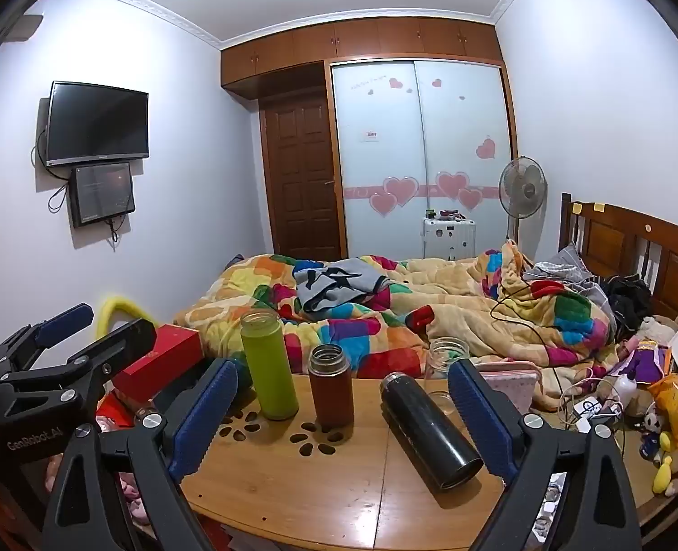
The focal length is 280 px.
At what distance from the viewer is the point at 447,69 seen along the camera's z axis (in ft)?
5.804

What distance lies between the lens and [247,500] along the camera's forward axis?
258 mm

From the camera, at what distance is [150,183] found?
4.681ft

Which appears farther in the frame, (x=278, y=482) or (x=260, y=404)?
(x=260, y=404)

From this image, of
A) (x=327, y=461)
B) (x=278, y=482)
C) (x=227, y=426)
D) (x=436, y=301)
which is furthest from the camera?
(x=436, y=301)

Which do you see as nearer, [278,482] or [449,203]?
[278,482]

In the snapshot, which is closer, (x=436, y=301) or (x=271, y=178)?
(x=436, y=301)

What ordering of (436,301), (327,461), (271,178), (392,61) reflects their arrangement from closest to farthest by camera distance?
(327,461), (436,301), (392,61), (271,178)

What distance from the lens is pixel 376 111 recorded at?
205.0 cm

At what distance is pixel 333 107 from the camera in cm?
206.2

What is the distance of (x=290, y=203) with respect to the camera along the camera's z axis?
10.081ft

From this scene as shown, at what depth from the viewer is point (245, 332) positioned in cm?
37.7

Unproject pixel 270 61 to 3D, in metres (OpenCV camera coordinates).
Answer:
(-0.622, -1.956, 1.932)

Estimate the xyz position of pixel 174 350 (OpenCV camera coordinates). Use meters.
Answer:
(-0.448, 0.200, 0.646)

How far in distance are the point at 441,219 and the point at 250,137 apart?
2279 mm

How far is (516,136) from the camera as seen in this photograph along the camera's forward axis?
6.014ft

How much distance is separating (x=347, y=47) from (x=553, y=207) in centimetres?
207.4

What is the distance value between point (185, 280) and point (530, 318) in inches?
80.33

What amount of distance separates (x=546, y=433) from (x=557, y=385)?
29.98 inches

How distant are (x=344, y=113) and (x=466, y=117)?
41.20 inches

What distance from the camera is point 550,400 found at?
1.709 feet

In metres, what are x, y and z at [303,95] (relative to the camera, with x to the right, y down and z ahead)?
(-0.391, -2.006, 2.630)

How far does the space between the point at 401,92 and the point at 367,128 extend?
0.451 metres
